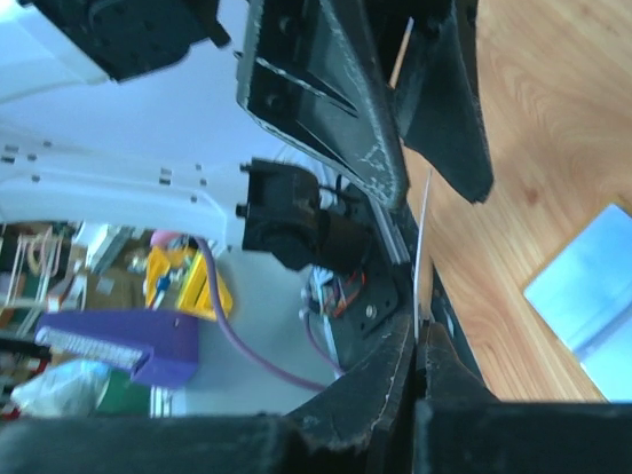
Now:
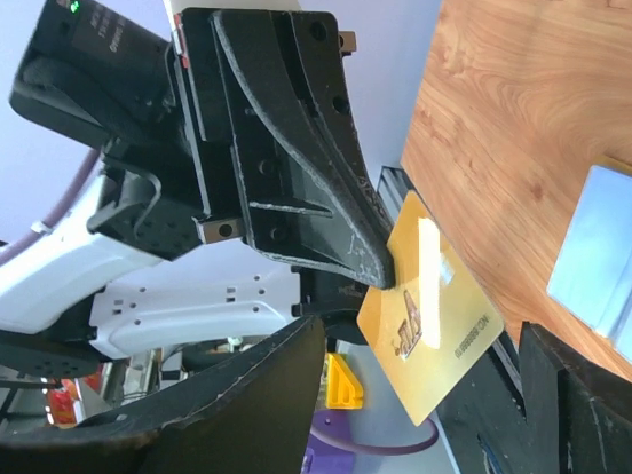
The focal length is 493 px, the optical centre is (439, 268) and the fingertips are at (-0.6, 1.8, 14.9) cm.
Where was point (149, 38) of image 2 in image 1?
out of view
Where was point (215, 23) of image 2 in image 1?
out of view
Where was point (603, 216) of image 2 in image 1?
[605, 251]
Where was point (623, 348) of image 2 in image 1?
[590, 367]
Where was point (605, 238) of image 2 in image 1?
[600, 270]
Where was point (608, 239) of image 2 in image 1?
[603, 272]
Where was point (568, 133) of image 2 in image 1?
[584, 159]
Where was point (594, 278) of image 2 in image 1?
[579, 299]
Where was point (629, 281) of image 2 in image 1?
[612, 312]
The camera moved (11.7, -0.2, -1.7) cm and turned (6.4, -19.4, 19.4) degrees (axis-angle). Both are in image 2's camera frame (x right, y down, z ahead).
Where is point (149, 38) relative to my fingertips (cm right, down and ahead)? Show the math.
In image 1: out of view, so can't triangulate
Depth: about 24.7 cm
Right of the camera: about -14.7 cm
Down from the camera: about -11.7 cm
From the fingertips = (right, down, depth) - fingertips = (-14.7, -11.7, 24.7) - (-0.6, 1.8, 14.9) = (-14.1, -13.5, 9.8) cm
Between the fingers? no
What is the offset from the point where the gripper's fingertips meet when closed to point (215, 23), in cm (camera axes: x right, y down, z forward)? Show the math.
In image 1: out of view, so can't triangulate
Depth: about 18.2 cm
Right of the camera: about -8.3 cm
Down from the camera: about -9.2 cm
From the fingertips = (right, down, depth) - fingertips = (-8.3, -9.2, 18.2) - (-0.6, 1.8, 14.9) = (-7.7, -11.0, 3.3) cm
Between the fingers? no
